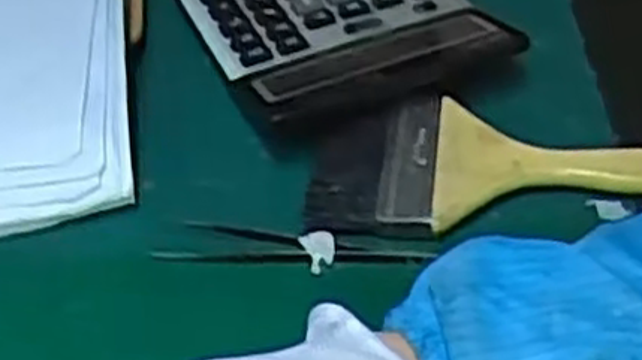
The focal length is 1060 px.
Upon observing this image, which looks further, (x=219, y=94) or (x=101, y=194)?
(x=219, y=94)

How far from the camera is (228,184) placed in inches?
20.87

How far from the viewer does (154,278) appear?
504 mm

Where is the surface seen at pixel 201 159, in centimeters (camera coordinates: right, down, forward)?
(-6.1, -1.1, 54.7)

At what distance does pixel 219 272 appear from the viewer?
0.497 meters

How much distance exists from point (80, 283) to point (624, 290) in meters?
0.261

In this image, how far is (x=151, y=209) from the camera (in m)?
0.519

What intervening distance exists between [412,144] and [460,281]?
153 millimetres

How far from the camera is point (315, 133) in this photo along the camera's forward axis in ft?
1.732

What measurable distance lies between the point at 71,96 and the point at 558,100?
0.253 metres

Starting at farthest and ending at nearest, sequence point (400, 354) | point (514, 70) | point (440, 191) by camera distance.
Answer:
point (514, 70) > point (440, 191) > point (400, 354)

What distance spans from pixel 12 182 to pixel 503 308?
0.835 ft

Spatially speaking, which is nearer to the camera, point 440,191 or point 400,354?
point 400,354

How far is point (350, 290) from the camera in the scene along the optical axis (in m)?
0.490

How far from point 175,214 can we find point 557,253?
197 millimetres

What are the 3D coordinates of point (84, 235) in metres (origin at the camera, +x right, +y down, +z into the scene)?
(-0.112, 0.026, 0.513)

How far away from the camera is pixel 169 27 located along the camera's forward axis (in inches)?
24.54

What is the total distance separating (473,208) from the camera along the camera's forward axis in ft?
1.629

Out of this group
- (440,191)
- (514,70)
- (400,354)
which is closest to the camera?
(400,354)

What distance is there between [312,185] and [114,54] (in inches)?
5.08

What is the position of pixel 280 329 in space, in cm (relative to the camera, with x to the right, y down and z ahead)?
(-1.9, 7.1, 51.0)

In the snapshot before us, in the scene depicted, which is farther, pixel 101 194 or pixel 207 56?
pixel 207 56

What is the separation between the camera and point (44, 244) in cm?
51.2
